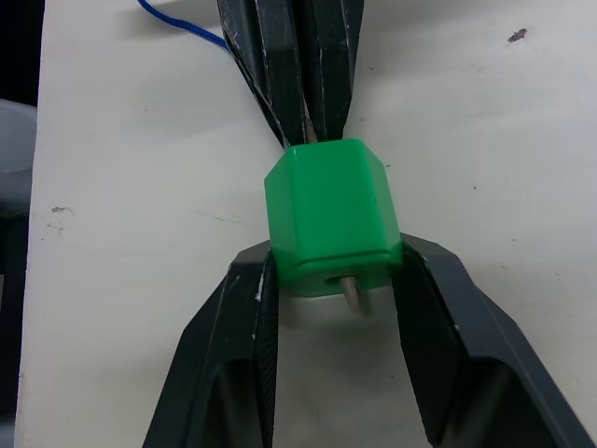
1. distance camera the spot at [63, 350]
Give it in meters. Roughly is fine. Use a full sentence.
From the viewpoint of this photo, the spot at [63, 350] is 0.10m away.
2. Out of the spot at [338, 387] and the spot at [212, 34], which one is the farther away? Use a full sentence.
Comparing the spot at [338, 387] with the spot at [212, 34], the object at greater depth is the spot at [212, 34].
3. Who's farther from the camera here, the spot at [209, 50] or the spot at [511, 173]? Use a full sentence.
Out of the spot at [209, 50] and the spot at [511, 173], the one further from the camera is the spot at [209, 50].
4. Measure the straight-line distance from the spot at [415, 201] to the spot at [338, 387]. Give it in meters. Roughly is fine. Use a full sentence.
From the spot at [415, 201] to the spot at [338, 387] it is 0.05m.
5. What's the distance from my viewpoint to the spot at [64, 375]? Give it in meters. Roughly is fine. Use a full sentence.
The camera sees the spot at [64, 375] at a depth of 0.10m.
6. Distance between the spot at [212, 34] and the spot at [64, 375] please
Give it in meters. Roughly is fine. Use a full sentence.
Taking depth into account, the spot at [212, 34] and the spot at [64, 375] are 0.12m apart.
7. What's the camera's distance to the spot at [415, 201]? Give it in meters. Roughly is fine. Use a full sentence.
The scene depth at the spot at [415, 201] is 0.10m.
